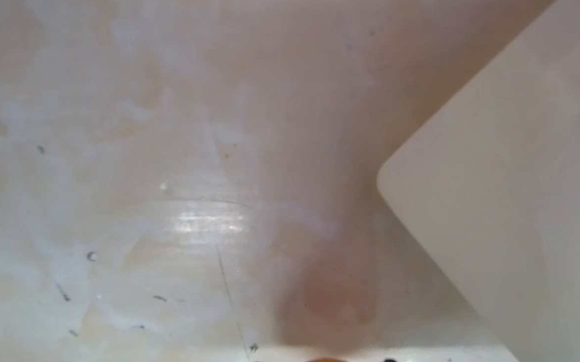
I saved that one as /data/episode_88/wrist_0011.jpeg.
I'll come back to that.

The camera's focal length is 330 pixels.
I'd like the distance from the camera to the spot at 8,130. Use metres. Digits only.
0.092
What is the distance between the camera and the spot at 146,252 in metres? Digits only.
0.100
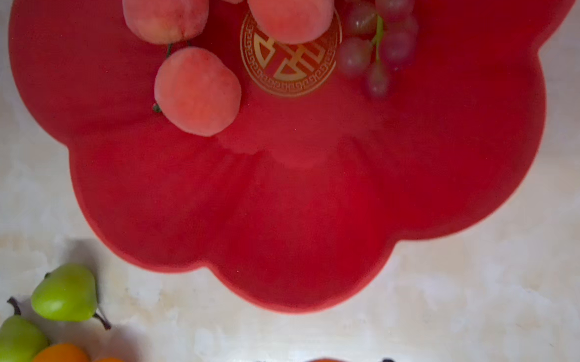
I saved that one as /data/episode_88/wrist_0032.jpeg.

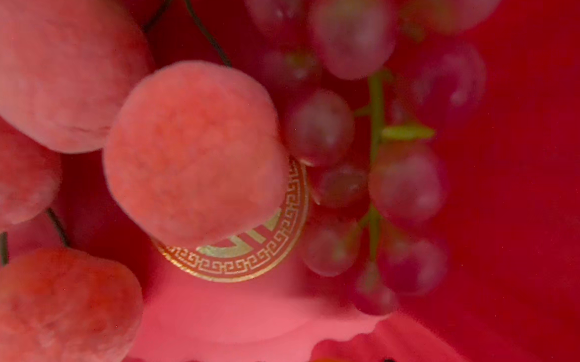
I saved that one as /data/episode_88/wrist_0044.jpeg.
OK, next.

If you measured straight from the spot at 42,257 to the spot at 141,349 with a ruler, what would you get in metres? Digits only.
0.050
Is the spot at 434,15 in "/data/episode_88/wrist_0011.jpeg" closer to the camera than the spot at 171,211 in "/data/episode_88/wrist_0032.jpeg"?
Yes.
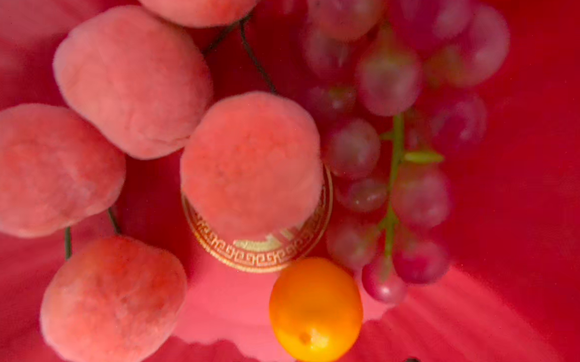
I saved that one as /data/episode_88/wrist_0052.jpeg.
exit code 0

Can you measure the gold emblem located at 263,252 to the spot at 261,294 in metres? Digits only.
0.017
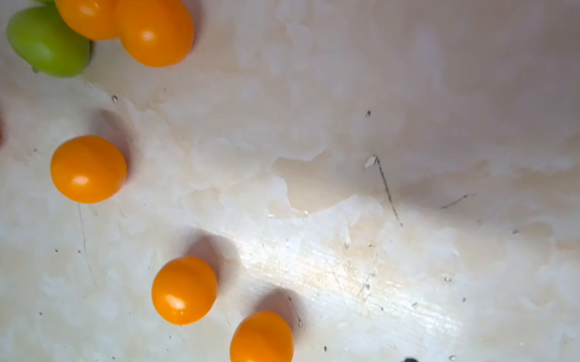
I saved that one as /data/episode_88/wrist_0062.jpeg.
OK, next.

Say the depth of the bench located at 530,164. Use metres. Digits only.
0.135
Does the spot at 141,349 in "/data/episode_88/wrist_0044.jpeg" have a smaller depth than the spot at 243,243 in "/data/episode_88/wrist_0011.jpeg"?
No.
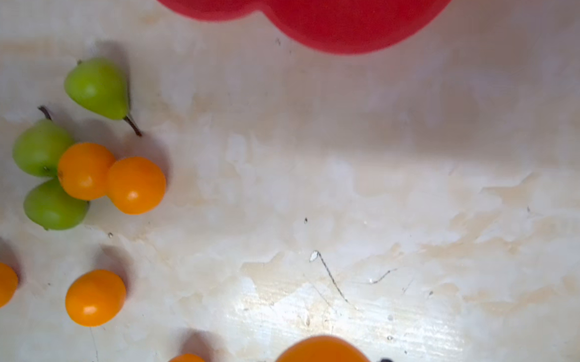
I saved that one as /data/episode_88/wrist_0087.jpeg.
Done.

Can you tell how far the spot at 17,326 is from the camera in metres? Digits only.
0.276
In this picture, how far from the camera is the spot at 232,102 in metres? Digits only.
0.210
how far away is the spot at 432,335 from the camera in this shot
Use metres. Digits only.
0.188
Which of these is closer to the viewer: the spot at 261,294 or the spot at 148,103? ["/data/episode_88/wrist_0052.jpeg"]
spot at 148,103
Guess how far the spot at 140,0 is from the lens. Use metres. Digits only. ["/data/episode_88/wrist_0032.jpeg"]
0.170
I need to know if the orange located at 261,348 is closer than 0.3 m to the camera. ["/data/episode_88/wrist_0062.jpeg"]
Yes.
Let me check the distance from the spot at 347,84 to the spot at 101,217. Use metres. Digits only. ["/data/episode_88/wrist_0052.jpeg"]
0.111
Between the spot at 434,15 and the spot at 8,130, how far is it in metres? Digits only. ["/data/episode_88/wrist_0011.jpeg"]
0.107
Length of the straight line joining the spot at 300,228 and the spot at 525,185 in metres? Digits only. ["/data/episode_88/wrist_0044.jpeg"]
0.066
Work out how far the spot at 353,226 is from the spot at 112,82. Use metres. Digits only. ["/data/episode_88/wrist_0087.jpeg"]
0.163
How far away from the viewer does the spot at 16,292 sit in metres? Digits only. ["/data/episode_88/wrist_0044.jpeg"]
0.092
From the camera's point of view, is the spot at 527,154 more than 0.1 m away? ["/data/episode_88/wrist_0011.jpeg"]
No.
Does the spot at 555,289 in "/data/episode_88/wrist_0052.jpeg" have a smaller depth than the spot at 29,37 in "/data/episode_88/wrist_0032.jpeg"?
Yes.
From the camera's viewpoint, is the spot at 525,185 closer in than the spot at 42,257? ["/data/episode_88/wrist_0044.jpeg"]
Yes.
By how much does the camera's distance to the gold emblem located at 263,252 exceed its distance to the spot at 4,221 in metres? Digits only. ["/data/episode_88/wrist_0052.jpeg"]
0.032
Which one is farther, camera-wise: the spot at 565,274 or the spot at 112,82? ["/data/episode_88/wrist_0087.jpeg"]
spot at 112,82
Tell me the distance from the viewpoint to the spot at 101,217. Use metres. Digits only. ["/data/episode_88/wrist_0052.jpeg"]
0.144
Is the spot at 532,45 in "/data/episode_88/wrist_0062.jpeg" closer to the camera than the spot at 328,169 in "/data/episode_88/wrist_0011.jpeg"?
No.
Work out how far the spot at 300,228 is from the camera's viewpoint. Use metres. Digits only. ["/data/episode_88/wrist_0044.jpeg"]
0.111
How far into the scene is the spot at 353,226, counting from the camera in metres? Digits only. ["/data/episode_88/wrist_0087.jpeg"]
0.195
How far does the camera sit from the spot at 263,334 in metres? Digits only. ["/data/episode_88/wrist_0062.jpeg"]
0.166
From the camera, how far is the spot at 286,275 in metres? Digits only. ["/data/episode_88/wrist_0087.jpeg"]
0.210
